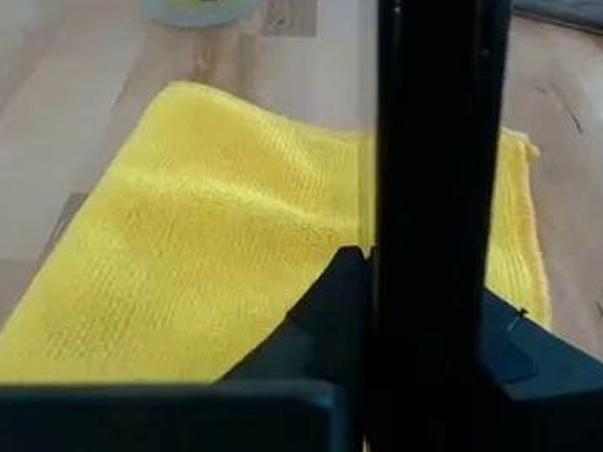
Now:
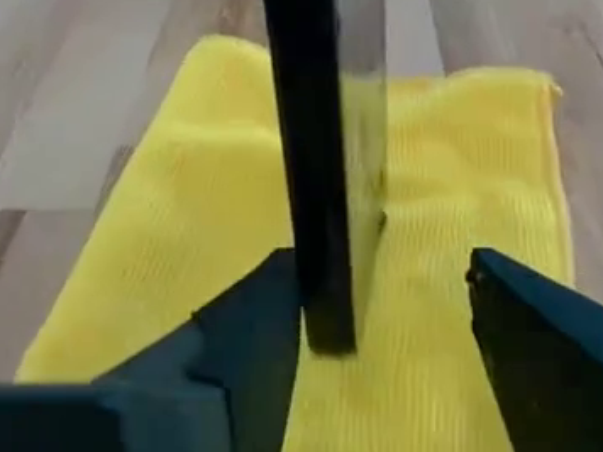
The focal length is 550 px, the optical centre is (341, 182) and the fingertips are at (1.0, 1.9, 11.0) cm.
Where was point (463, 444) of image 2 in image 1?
out of view
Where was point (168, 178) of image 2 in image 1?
[122, 227]
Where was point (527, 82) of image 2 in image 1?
[502, 140]
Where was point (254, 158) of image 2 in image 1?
[219, 209]
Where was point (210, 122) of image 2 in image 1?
[171, 170]
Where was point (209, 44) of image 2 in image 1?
[176, 91]
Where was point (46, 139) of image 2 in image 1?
out of view
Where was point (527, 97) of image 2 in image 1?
[502, 155]
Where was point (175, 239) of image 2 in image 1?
[123, 294]
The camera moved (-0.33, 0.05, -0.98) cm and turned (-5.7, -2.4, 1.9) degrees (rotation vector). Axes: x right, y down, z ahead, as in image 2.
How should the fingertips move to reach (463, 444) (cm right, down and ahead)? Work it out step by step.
Same point in image 1: out of view, so can't triangulate
Depth by eye ≈ 13.7 cm
Right of the camera = (x − centre x) × depth ÷ focal length = (463 − 341) × 13.7 ÷ 550 = 3.0 cm
Down from the camera = (y − centre y) × depth ÷ focal length = (444 − 182) × 13.7 ÷ 550 = 6.5 cm
From the fingertips = (right, down, depth) − fingertips = (3.0, 6.5, 13.7) − (1.0, 1.9, 11.0) = (2.0, 4.6, 2.7) cm
Between the fingers? no
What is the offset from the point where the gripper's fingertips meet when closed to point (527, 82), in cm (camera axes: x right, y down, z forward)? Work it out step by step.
Same point in image 1: (502, 140)
Lens distortion: small
With the camera's turn undone = (502, 140) rotated by (5.7, 2.4, -1.9) degrees = (527, 78)
Shift in y = 78 − 82 = -4 px, too small to triangulate
Depth by eye ≈ 21.4 cm
Right of the camera = (x − centre x) × depth ÷ focal length = (527 − 341) × 21.4 ÷ 550 = 7.2 cm
Down from the camera = (y − centre y) × depth ÷ focal length = (82 − 182) × 21.4 ÷ 550 = -3.9 cm
From the fingertips = (right, down, depth) − fingertips = (7.2, -3.9, 21.4) − (1.0, 1.9, 11.0) = (6.2, -5.8, 10.4) cm
Between the fingers? no
